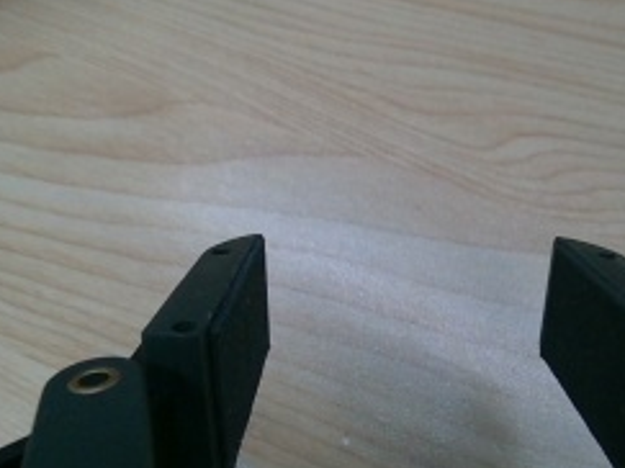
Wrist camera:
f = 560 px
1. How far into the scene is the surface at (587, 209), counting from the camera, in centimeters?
14.1 centimeters
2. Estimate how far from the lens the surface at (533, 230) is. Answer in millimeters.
140 millimeters
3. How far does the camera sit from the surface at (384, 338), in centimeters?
13.0 centimeters
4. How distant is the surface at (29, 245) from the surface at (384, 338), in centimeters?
9.6 centimeters
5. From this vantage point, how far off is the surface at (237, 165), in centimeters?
16.0 centimeters
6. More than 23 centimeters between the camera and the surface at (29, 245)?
no
